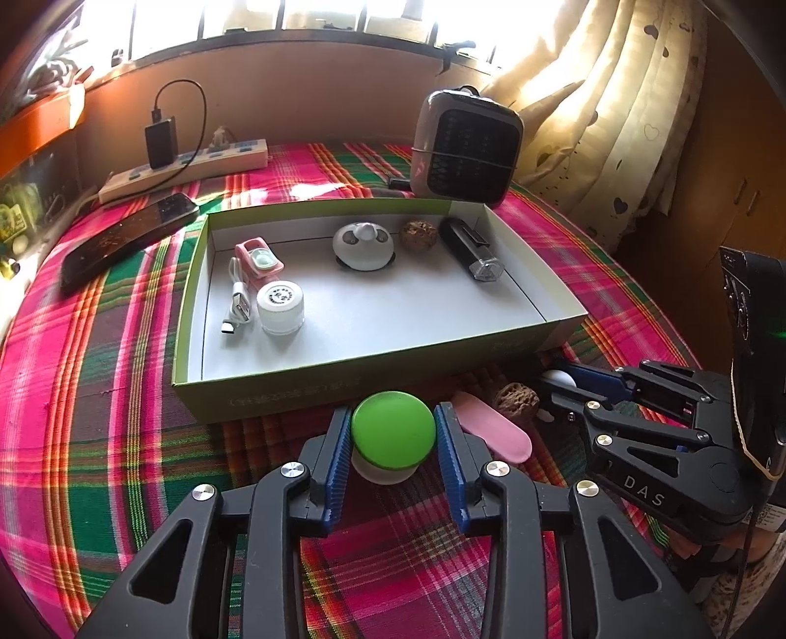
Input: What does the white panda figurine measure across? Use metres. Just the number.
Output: 0.043
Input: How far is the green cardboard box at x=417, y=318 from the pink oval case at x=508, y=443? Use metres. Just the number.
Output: 0.098
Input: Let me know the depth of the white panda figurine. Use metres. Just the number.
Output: 0.206
